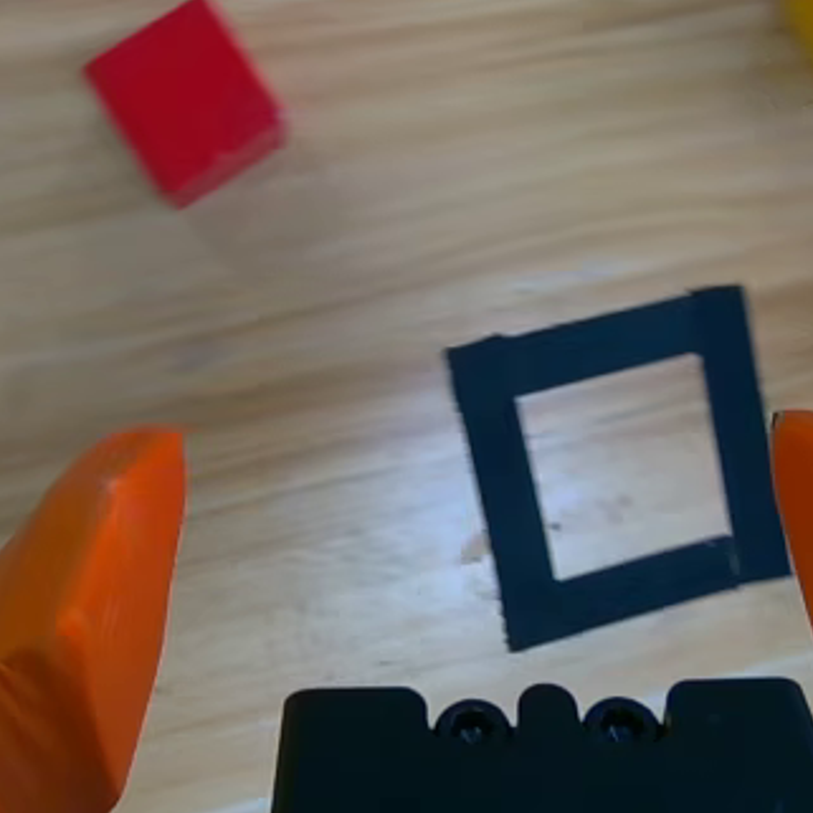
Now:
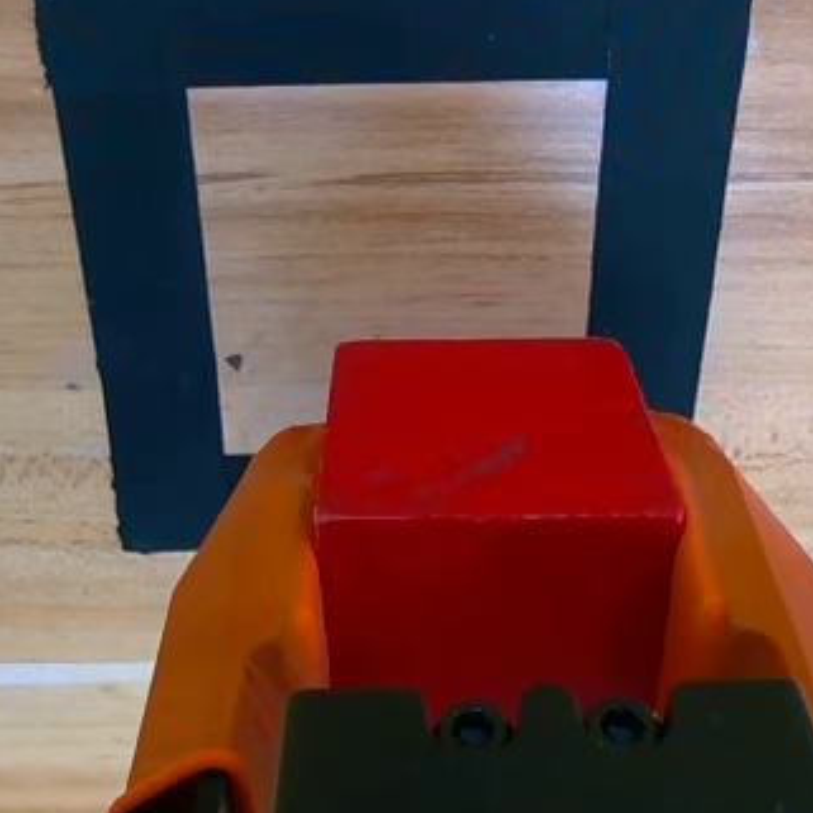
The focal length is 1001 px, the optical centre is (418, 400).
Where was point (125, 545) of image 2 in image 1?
[511, 650]
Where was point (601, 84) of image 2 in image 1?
[697, 355]
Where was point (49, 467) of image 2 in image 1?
[467, 611]
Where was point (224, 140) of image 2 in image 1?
[535, 418]
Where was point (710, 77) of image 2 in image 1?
[740, 342]
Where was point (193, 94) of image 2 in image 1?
[518, 400]
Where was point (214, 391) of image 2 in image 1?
[547, 545]
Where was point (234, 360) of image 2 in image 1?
[556, 526]
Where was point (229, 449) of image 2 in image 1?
[558, 577]
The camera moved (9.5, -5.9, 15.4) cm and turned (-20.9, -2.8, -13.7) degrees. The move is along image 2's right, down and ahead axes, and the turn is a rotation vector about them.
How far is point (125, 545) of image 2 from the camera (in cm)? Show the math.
In image 1: (511, 650)
Lens distortion: small
With the camera's turn undone = (511, 650) rotated by (20.9, 2.8, 13.7) degrees = (540, 303)
Disparity in x = 540 − 125 = 415 px
Pixels from centre = 540 − 418 = 122 px
Depth = (focal length × move right − pixels from centre × move ahead) / disparity = (1001 × 9.5 − 122 × 15.4) / 415 = (9509.5 − 1878.8) / 415 = 7630.7 / 415 = 18.4 cm
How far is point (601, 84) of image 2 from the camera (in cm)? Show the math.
In image 1: (697, 355)
Lens distortion: small
With the camera's turn undone = (697, 355) rotated by (20.9, 2.8, 13.7) degrees = (823, 49)
Disparity in x = 823 − 601 = 222 px
Pixels from centre = 823 − 418 = 405 px
Depth = (focal length × move right − pixels from centre × move ahead) / disparity = (1001 × 9.5 − 405 × 15.4) / 222 = (9509.5 − 6237) / 222 = 3272.5 / 222 = 14.7 cm
